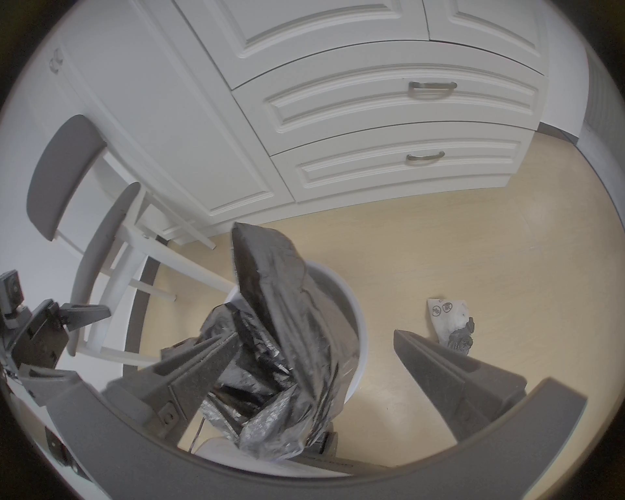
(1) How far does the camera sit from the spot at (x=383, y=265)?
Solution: It's 44.2 cm away.
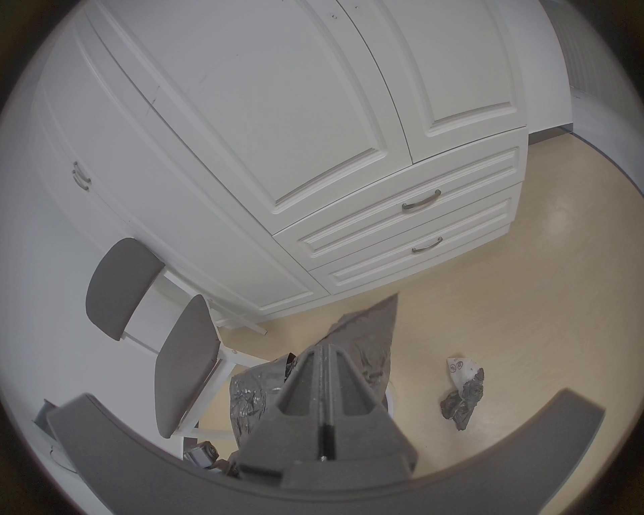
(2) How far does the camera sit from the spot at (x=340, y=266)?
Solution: It's 57.2 cm away.
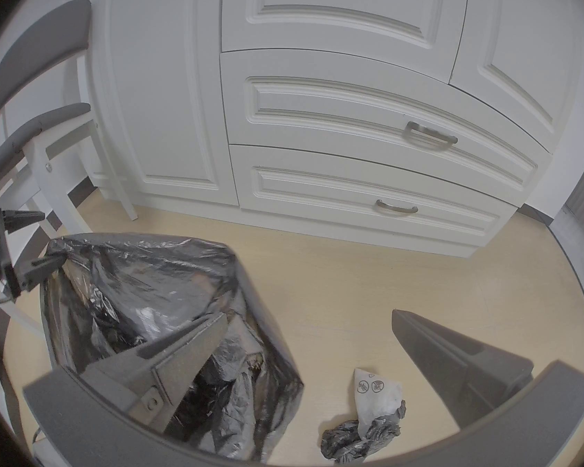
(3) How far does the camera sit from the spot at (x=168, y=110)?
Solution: It's 30.4 cm away.
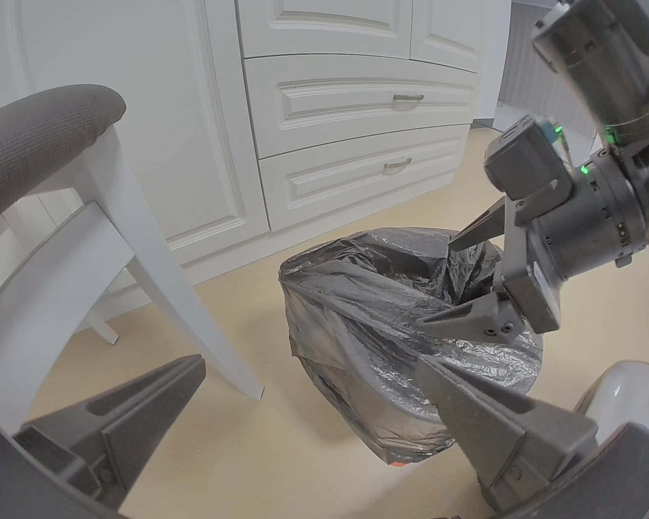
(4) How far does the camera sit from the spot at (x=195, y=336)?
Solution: It's 17.8 cm away.
